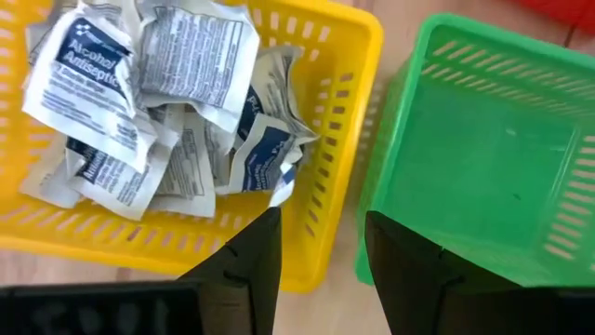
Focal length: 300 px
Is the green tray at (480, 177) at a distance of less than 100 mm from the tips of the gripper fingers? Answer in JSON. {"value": false}
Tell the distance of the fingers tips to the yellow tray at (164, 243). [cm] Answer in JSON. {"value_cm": 8}
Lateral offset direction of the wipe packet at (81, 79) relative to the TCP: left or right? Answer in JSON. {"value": "left"}
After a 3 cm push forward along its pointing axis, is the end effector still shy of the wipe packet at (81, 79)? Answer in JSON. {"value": false}
